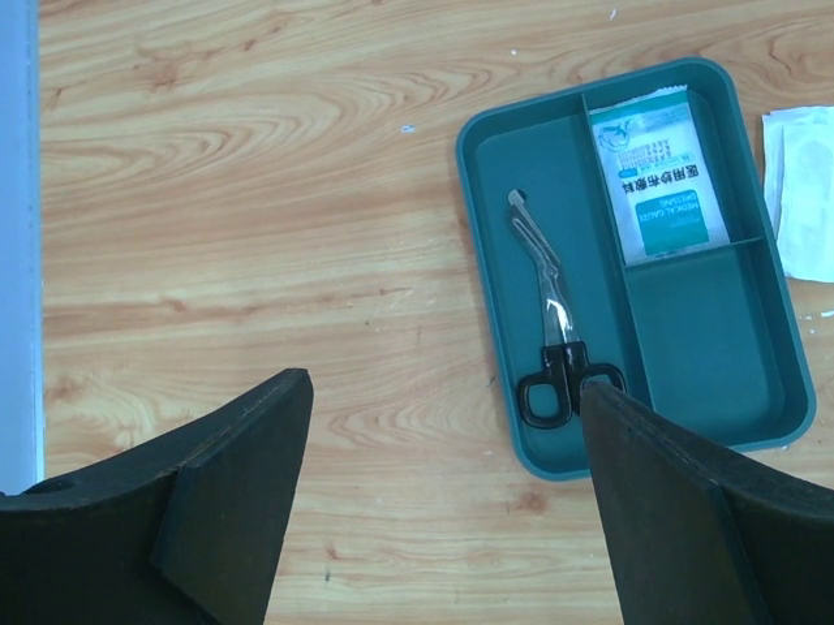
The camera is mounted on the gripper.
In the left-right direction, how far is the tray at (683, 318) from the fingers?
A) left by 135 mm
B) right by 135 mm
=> B
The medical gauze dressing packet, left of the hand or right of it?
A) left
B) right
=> B
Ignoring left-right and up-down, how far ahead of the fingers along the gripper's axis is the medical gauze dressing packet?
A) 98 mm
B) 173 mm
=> B
